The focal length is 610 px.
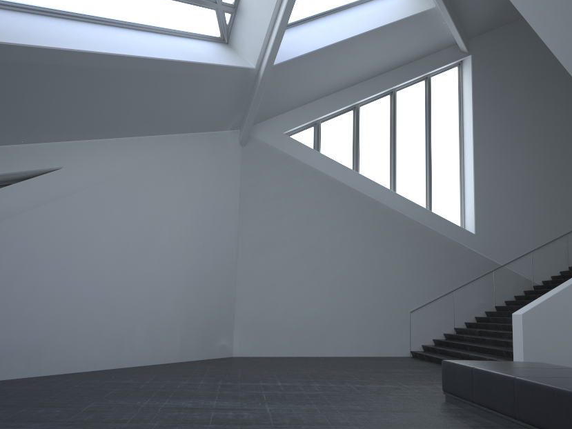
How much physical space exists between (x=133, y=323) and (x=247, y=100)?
640 centimetres

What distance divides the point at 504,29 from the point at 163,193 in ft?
44.3

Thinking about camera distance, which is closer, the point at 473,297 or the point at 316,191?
the point at 316,191

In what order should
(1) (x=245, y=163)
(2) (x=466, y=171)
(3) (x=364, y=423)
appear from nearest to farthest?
1. (3) (x=364, y=423)
2. (1) (x=245, y=163)
3. (2) (x=466, y=171)

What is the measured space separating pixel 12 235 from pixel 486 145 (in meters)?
14.7

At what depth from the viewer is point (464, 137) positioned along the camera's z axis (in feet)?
64.9

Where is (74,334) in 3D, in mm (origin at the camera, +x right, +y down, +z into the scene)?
(-3801, 2155, 11059)

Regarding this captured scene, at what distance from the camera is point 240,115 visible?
628 inches

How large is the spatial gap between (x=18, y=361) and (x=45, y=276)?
1451mm

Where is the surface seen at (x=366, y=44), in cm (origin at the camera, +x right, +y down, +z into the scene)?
(222, -467, 1677)

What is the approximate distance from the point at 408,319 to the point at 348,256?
2.60m

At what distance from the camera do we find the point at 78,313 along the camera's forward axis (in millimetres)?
11150

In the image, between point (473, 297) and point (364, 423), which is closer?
point (364, 423)

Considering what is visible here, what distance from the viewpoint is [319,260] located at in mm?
16897

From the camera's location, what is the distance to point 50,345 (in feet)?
34.7

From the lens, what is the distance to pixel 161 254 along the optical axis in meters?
13.3

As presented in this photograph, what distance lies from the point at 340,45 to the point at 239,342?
26.9 feet

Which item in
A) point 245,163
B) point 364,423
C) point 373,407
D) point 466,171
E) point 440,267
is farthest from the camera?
point 466,171

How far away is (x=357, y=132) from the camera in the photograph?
18.5 metres

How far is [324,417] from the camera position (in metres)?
7.04

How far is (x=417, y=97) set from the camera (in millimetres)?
19535

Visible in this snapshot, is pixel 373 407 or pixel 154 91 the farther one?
pixel 154 91

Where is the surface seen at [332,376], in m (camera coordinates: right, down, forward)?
(0.88, 3.05, 11.48)
